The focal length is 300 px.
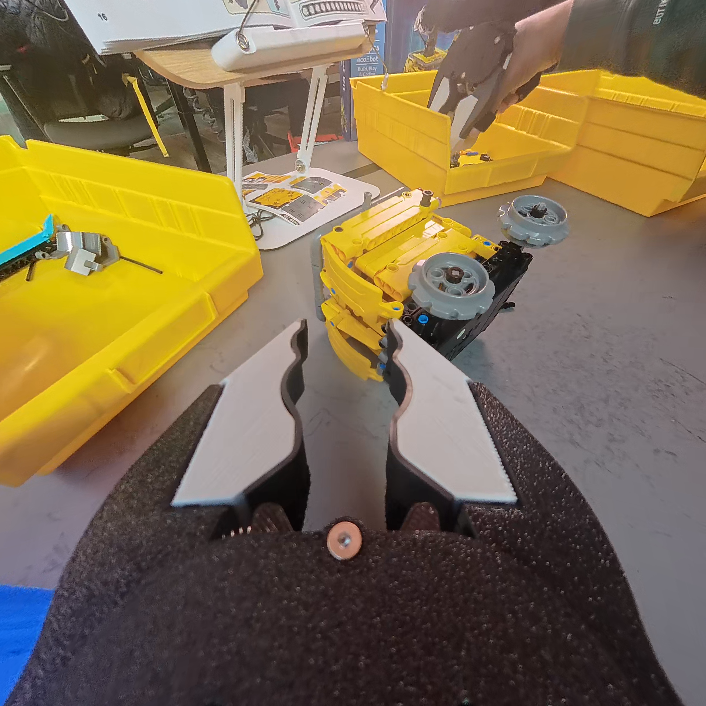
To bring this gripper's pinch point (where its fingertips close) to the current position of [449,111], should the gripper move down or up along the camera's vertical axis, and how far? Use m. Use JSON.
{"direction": "up", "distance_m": 0.312}

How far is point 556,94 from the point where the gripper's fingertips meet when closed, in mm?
494

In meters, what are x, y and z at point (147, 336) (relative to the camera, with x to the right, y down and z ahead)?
(-0.126, -0.010, 0.182)

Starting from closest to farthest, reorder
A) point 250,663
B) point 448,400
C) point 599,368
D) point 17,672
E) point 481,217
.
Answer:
point 250,663 → point 448,400 → point 17,672 → point 599,368 → point 481,217

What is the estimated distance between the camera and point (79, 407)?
0.519ft

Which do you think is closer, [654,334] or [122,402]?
[122,402]

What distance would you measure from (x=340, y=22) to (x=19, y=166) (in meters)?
0.359

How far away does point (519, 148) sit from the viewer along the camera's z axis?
461 mm

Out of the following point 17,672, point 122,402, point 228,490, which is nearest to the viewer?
point 228,490

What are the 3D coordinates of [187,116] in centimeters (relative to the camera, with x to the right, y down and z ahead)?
(-86.6, -123.7, 154.8)

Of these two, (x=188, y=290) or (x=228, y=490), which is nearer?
(x=228, y=490)

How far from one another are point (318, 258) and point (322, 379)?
0.087 m

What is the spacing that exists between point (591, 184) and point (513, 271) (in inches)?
14.87

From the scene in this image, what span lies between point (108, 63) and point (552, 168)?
219.2 cm

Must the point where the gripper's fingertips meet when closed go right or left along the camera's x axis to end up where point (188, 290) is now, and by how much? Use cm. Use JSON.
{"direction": "left", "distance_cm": 11.7}

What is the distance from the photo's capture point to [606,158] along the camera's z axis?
38.9 cm

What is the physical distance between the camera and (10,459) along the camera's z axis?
13.7cm

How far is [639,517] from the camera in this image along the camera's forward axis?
0.531ft

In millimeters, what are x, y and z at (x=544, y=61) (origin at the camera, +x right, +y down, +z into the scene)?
(222, -339, 344)

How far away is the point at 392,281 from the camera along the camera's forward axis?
170 millimetres

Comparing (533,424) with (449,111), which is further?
(449,111)

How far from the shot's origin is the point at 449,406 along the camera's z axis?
86mm

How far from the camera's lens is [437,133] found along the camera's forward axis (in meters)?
0.347

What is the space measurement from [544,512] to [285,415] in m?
0.064

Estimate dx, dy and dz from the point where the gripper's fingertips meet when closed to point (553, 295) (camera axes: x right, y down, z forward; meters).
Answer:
(0.193, -0.041, 0.132)

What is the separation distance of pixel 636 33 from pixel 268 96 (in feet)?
7.700

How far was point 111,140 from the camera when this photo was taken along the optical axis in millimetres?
1608
